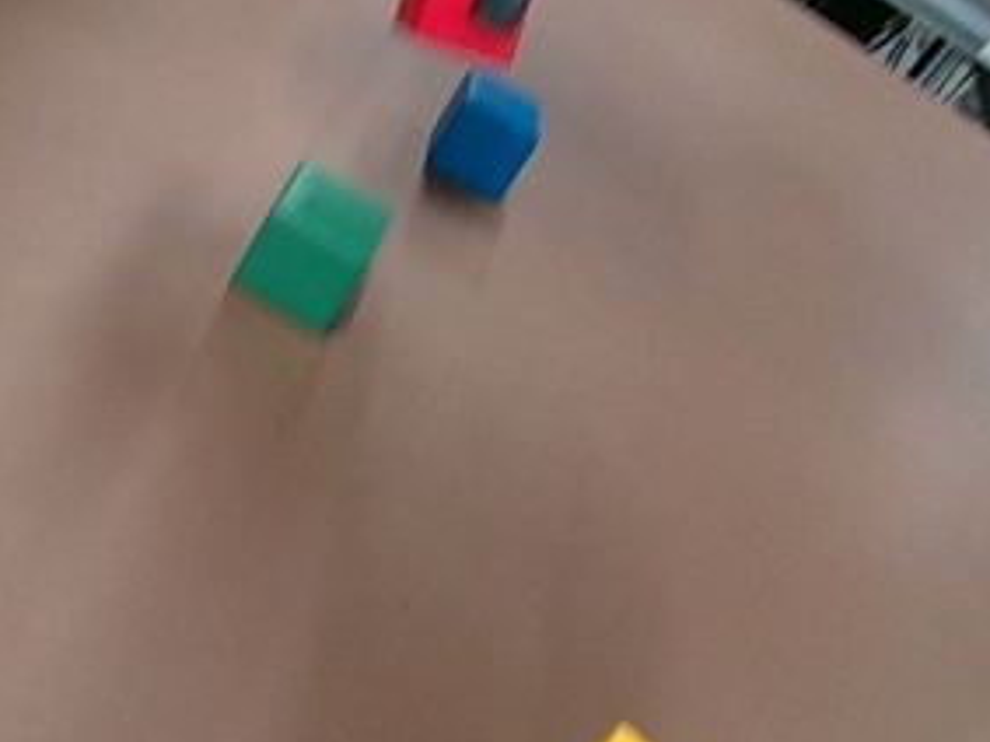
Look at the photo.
To fit around the green cube, the fingers should spread 50 mm.
Relative to the camera, the green cube sits at a depth of 591 mm.
